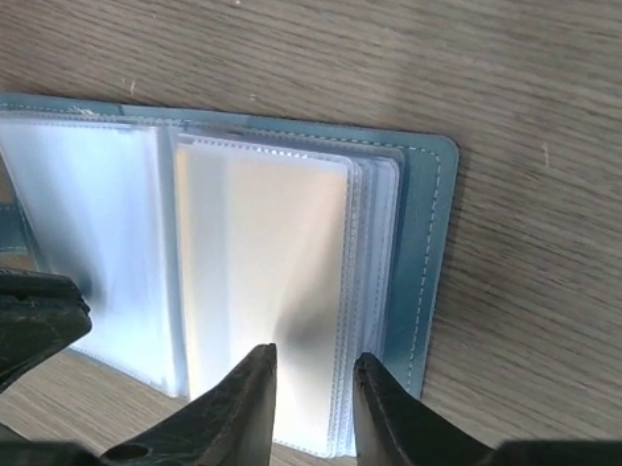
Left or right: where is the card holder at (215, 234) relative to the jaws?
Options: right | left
left
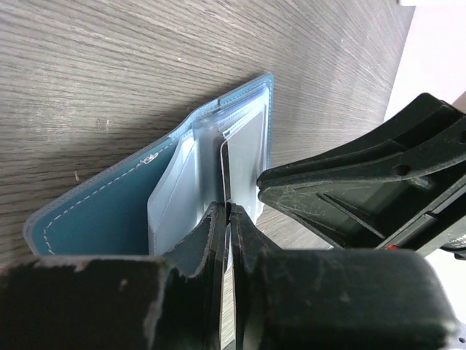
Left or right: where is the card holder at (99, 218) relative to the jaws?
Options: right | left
left
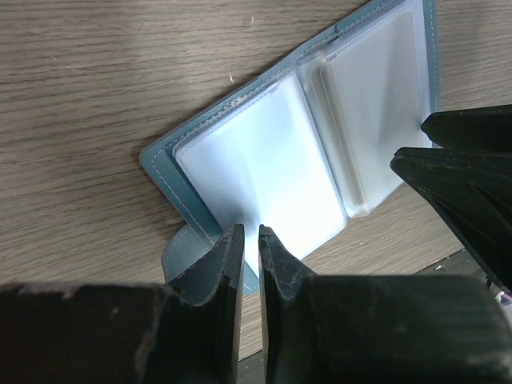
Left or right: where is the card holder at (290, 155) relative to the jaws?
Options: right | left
right
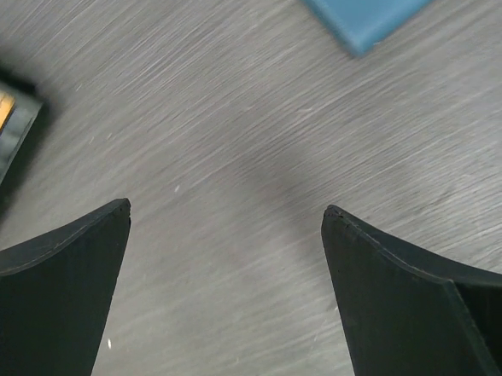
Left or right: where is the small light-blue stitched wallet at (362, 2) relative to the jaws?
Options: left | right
right
